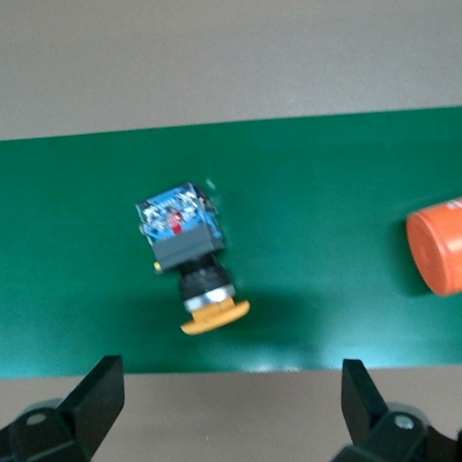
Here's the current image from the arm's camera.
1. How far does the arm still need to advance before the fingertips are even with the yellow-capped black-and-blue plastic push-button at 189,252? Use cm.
4.4 cm.
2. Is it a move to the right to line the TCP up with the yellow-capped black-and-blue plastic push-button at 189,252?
No.
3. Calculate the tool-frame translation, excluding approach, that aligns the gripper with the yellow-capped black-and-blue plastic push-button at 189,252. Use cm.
2.7 cm to the left, 4.4 cm up.
